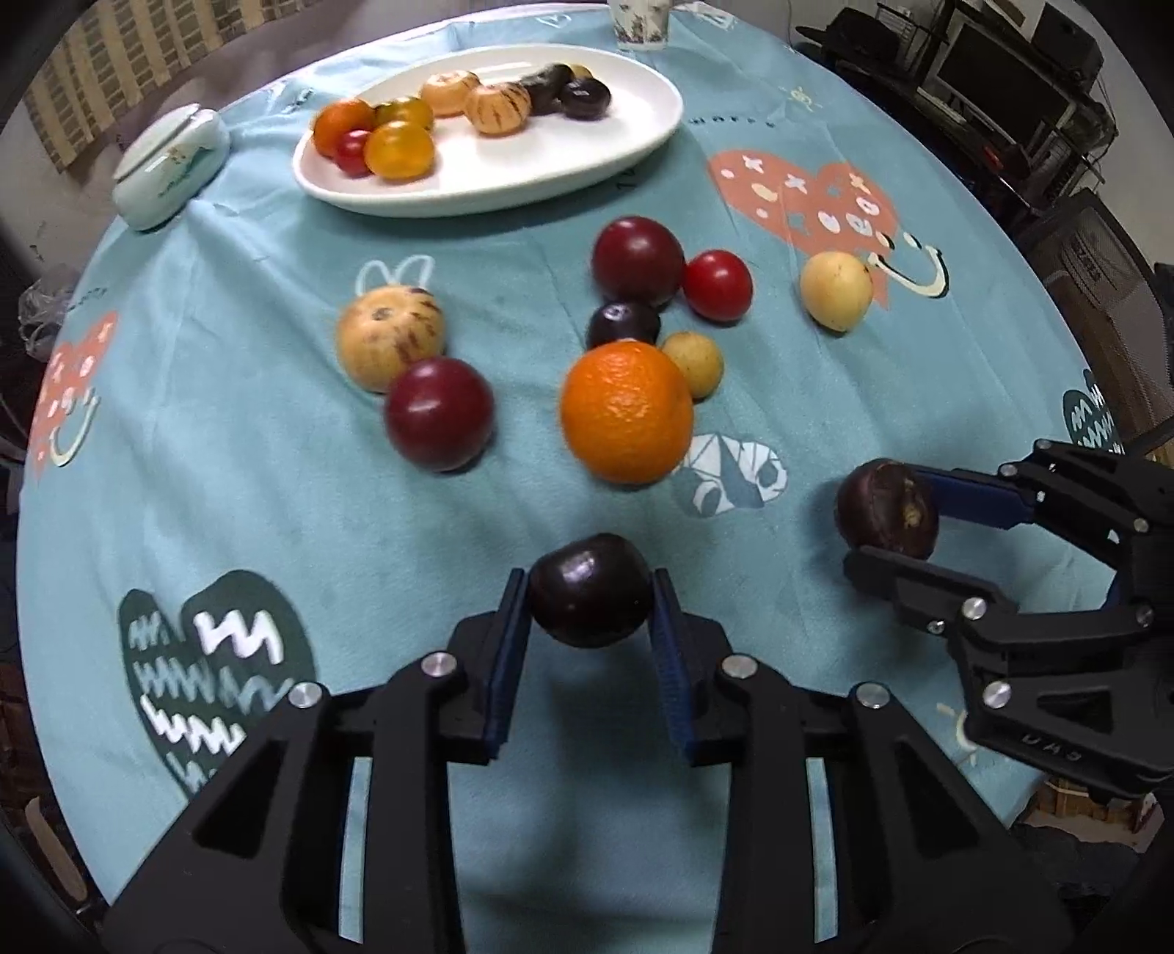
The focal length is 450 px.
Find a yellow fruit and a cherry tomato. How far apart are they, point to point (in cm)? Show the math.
Yellow fruit: at (695, 352), depth ≈ 15.8 cm
Cherry tomato: at (719, 286), depth ≈ 16.9 cm
Difference across the image ≈ 3.5 cm
Depth difference = 16.9 − 15.8 = 1.1 cm
Total distance = √(difference across the image² + depth difference²) = √(3.5² + 1.1²) = 3.7 cm
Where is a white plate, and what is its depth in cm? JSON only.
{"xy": [556, 157], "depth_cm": 22.1}
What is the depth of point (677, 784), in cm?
12.2
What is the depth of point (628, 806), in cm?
11.9
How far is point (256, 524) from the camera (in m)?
0.147
